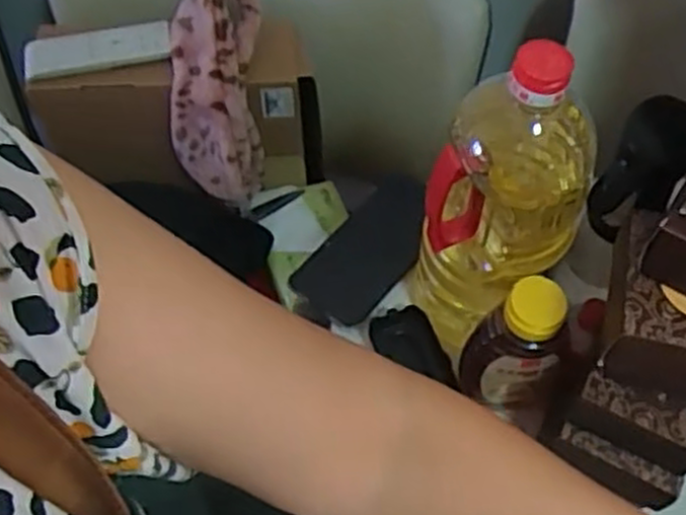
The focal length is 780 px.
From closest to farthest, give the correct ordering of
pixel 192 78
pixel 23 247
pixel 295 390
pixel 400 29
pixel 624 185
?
pixel 23 247 < pixel 295 390 < pixel 624 185 < pixel 192 78 < pixel 400 29

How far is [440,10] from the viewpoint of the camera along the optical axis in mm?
792

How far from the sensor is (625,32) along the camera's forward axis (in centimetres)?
82.2

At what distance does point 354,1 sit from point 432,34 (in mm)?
89

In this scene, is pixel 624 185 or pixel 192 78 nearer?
pixel 624 185

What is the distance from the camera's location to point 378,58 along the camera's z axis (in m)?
0.851

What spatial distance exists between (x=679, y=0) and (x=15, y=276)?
74.8 cm

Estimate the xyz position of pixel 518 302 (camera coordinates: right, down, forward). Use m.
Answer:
(0.117, 0.030, 0.520)

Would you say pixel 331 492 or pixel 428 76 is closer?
pixel 331 492

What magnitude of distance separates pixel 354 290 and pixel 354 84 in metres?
0.296

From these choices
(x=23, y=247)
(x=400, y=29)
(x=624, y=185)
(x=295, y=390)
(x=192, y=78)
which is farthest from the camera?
(x=400, y=29)

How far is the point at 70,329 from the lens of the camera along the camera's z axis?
27.6 centimetres

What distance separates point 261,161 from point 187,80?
12.1cm

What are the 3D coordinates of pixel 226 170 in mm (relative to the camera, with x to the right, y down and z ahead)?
(-114, -85, 769)

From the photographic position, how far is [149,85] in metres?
0.745

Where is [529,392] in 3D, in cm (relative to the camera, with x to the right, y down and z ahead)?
(14.8, 10.7, 61.6)

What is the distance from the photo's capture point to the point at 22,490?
272 millimetres

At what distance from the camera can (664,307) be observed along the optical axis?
427mm

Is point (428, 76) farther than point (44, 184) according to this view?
Yes

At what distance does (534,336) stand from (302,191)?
1.239ft

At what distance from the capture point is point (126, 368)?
298 mm

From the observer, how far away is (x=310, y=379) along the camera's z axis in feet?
1.194

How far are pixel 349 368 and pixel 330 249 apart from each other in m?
0.311
